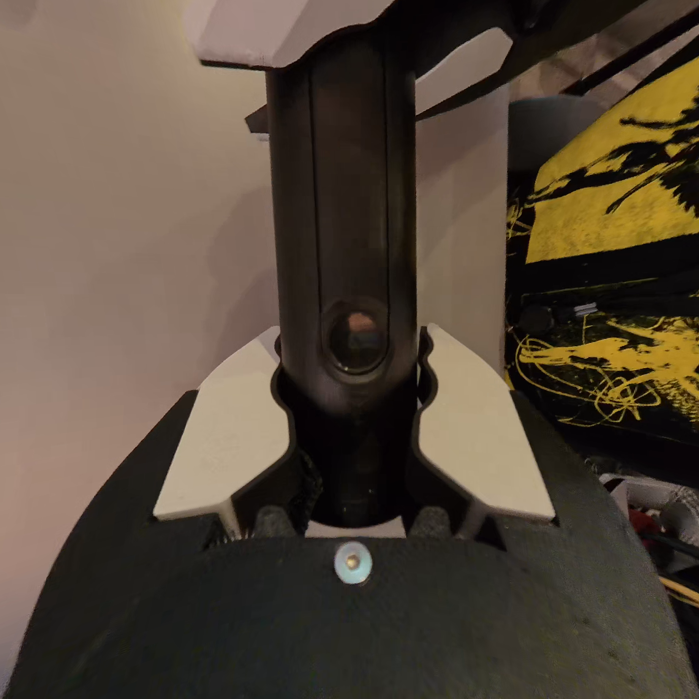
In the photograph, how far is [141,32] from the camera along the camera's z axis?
175 millimetres

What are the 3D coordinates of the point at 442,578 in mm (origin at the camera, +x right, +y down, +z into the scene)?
(14, 35, 46)

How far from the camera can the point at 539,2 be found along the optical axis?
92 mm

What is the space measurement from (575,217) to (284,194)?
0.307 m

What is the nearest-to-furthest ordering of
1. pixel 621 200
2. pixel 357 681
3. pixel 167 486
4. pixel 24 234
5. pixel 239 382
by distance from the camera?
pixel 357 681
pixel 167 486
pixel 239 382
pixel 24 234
pixel 621 200

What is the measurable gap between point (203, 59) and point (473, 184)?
0.930 feet

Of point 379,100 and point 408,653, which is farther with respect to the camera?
point 379,100

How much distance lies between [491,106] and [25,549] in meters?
0.484

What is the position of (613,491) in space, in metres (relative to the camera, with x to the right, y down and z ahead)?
(0.406, 0.218, 0.463)

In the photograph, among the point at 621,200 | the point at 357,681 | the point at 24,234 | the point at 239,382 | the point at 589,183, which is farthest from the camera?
the point at 589,183

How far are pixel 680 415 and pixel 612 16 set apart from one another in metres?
0.268

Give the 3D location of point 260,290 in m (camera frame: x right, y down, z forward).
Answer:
(-0.062, -0.041, 0.214)

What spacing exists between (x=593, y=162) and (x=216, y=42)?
13.16 inches

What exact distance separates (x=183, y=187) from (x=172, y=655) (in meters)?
0.219

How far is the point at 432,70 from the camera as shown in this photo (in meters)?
0.100

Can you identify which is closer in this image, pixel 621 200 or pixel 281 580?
pixel 281 580

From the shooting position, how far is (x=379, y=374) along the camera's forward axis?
0.085 meters

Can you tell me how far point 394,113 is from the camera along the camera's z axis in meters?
0.081

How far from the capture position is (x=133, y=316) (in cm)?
18.3

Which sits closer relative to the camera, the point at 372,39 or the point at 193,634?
the point at 193,634

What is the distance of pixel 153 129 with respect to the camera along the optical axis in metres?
0.181

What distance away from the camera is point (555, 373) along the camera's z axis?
29.8cm

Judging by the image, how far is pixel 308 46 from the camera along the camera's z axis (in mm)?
74
